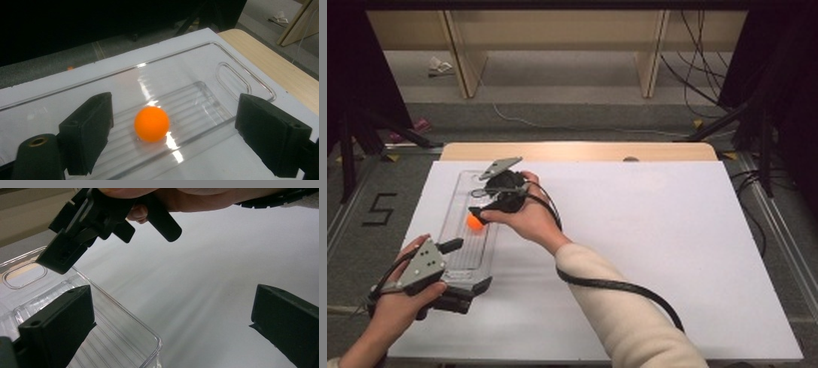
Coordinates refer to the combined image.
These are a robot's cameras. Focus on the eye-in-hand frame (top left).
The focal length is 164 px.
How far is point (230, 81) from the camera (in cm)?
25.1
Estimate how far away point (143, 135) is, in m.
0.176
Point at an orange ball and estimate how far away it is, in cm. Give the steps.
Position in the image: (151, 124)
Edges: (152, 106), (152, 142)
Size in pixels = 142 - 106 = 36 px
Physical size: about 3.9 cm
Distance from the camera = focal length * physical size / size in pixels = 164 * 3.9 / 36 = 17.8 cm
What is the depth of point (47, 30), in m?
0.932
